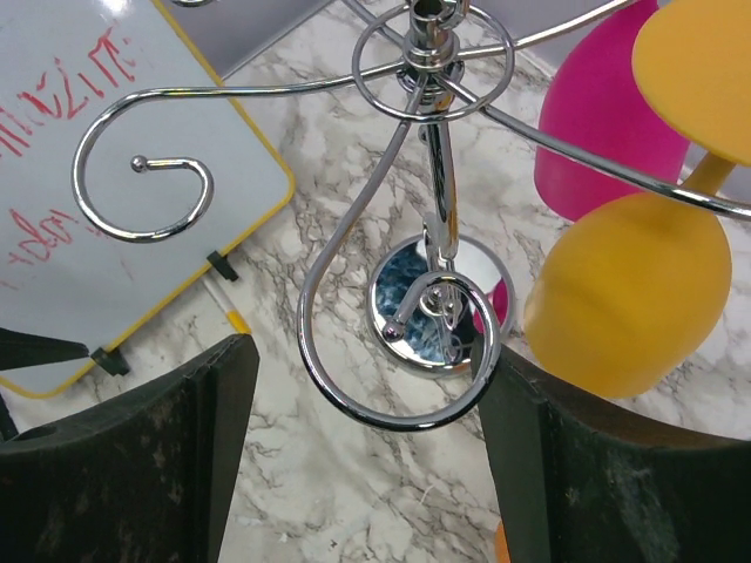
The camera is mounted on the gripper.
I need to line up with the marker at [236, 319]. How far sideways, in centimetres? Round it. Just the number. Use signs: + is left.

+14

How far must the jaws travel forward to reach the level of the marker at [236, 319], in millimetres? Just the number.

202

